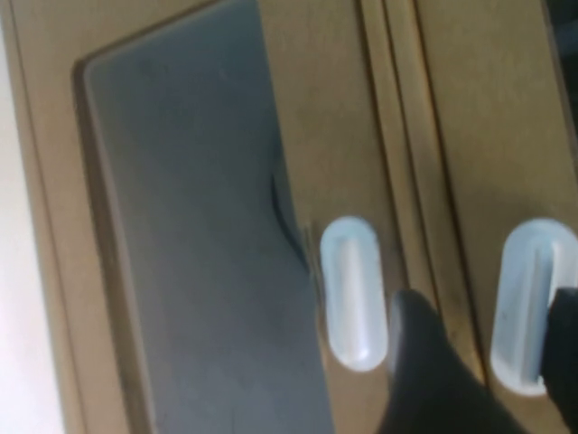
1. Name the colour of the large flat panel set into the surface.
Dark grey
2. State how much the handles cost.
Can't tell from the photo
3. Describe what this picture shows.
A tilted close-up shows a brown, cabinet-like surface with a dark grey panel, two pale rounded handles, and dark gripper fingers at the lower right.
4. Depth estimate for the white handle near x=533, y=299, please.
4.8 inches.
